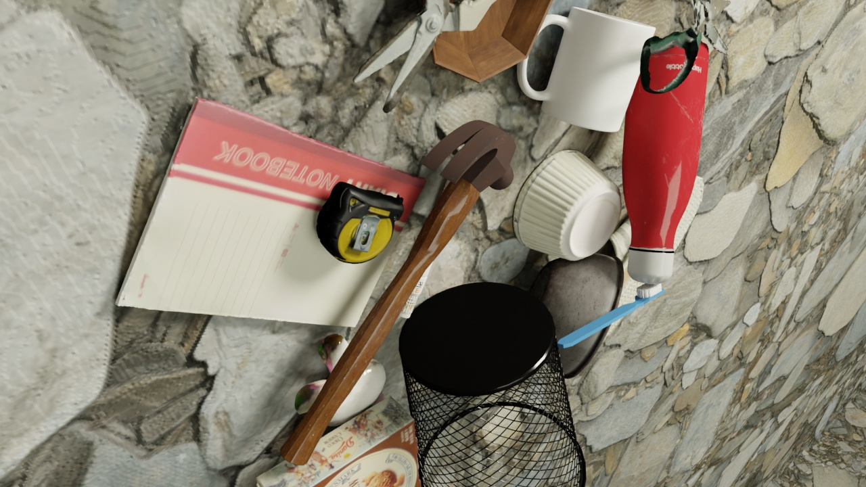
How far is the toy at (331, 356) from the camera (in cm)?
58.3
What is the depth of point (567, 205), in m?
0.615
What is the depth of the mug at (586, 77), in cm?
54.6
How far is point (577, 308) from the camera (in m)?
0.651
